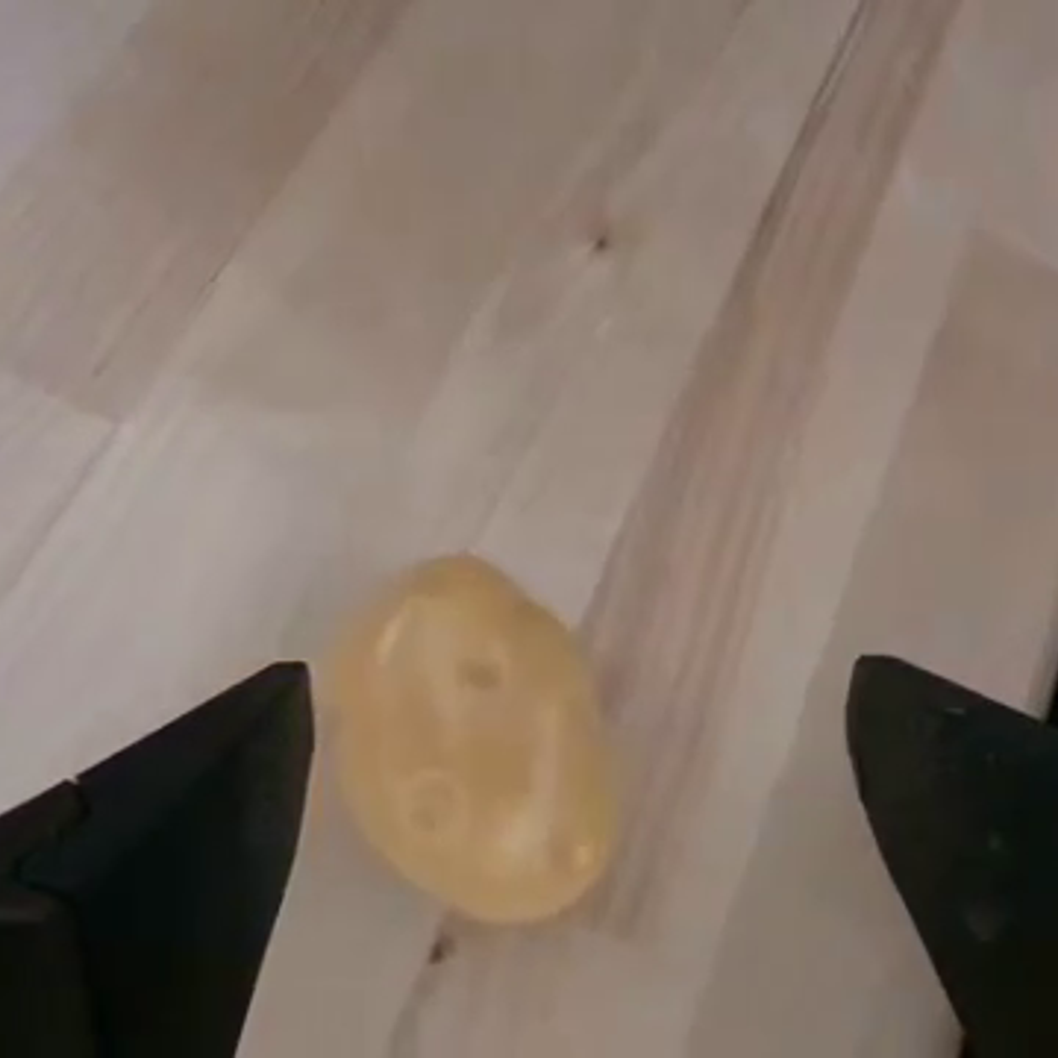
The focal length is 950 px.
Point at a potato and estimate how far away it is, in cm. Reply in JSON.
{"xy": [465, 733], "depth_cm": 14.0}
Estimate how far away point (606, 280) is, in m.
0.206
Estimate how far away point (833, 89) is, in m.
0.233
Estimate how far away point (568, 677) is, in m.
0.146
